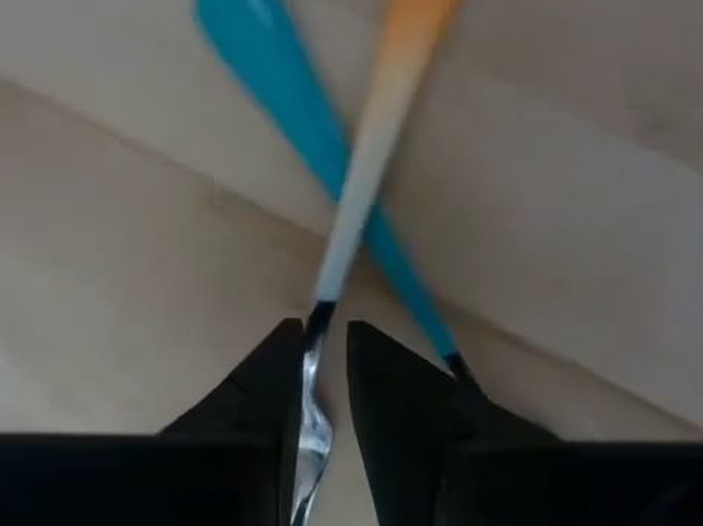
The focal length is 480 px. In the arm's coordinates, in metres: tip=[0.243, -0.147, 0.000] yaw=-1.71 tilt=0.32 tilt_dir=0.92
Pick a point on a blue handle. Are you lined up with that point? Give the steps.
Blue handle: at (244, 18)
Where the gripper would land: (341, 331)
Offset right in the image ≈ -0.022 m
Offset up in the image ≈ 0.073 m
Image right, in the arm's axes = (cos(yaw), sin(yaw)) = (cos(-1.71), sin(-1.71)) = (-0.139, -0.990)
Image up, in the arm's axes = (-sin(yaw), cos(yaw)) = (0.990, -0.139)
Move = offset right · image right + offset up · image up = -0.022 · (-0.139, -0.990) + 0.073 · (0.990, -0.139) = (0.075, 0.012) m
Target = tip + move = (0.243, -0.147) + (0.075, 0.012) = (0.318, -0.135) m
Distance to move = √(0.075² + 0.012²) = 0.076 m
Lined up (within 0.02 m)? 0.076 ≥ 0.02, so no
